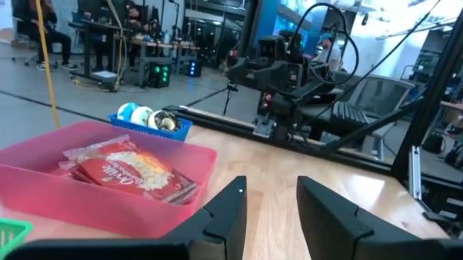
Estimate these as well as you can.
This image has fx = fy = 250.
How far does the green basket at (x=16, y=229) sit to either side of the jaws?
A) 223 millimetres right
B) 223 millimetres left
B
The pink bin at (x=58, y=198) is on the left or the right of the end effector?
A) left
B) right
A
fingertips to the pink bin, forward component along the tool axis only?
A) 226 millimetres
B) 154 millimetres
B
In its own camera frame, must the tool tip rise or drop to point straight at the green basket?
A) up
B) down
B
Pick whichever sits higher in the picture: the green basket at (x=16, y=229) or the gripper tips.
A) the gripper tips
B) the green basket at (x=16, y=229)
A
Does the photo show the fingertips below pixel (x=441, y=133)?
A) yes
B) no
A
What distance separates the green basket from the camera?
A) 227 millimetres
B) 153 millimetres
A
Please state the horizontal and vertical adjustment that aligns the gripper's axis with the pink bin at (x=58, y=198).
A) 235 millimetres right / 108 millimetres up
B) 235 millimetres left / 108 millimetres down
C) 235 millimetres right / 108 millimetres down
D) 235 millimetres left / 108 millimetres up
B
